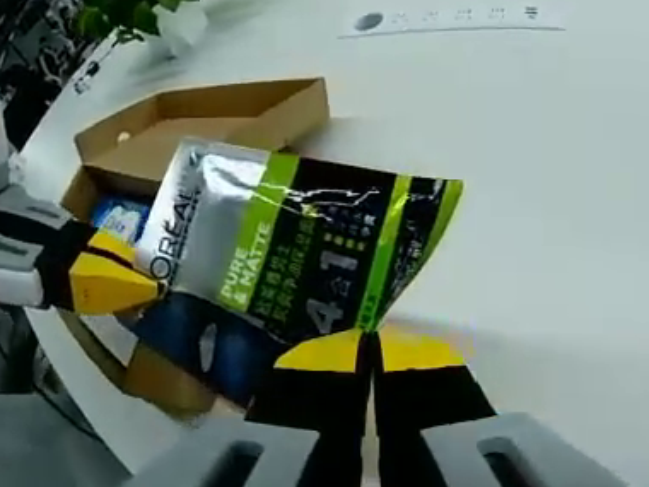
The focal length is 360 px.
Straight-line distance, the brown cardboard box @ (188, 120) to the smooth white table @ (641, 146): fifty-one centimetres.
Straight-line distance, the shiny soft pouch @ (299, 265) to the spot at (253, 96): twenty-seven centimetres.
Straight-line distance, the spot at (350, 76) to the spot at (463, 168): nineteen centimetres.
Straight-line distance, the spot at (426, 163) to the spot at (520, 176): eight centimetres.
Straight-line distance, the spot at (219, 241) to the spot at (564, 193): twenty-three centimetres.
The shiny soft pouch @ (299, 265) is at a depth of sixteen centimetres.
As far as I can tell, the spot at (350, 76) is thirty-seven centimetres from the camera.
